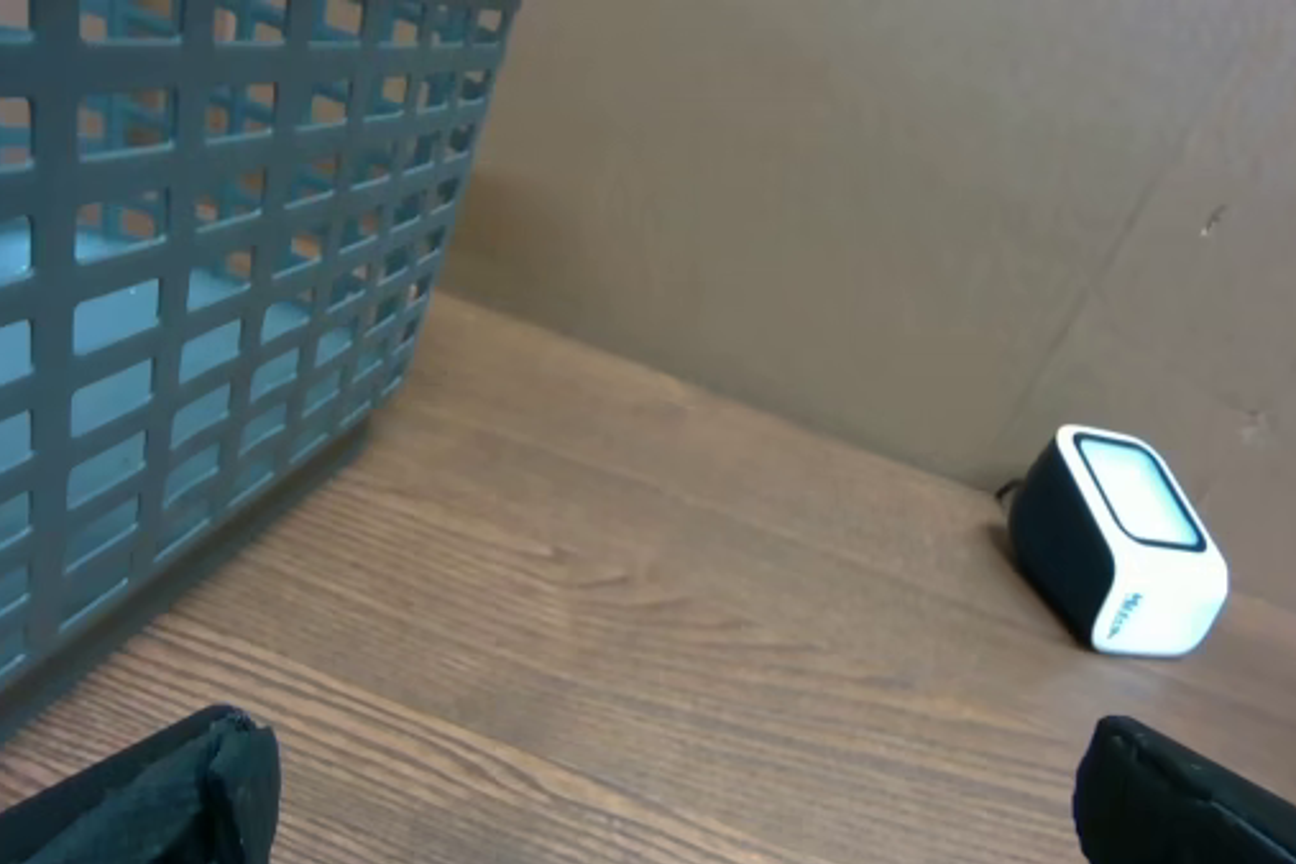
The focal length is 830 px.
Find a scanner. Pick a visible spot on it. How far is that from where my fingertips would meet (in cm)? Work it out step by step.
Where the fingertips would meet: at (655, 756), depth ≈ 9.5 cm
Scanner: at (1120, 540), depth ≈ 45.7 cm
Forward = object depth - fingertip depth = 45.7 - 9.5 = 36.2 cm
Right of the fingertips ≈ 25.4 cm
Down from the fingertips ≈ 0.9 cm
Straight-line distance = sqrt(forward^2 + right^2 + down^2) = sqrt(36.2^2 + 25.4^2 + 0.9^2) = 44.2 cm
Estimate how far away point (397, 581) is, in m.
0.355
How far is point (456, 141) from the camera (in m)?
0.358
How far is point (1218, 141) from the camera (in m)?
0.497
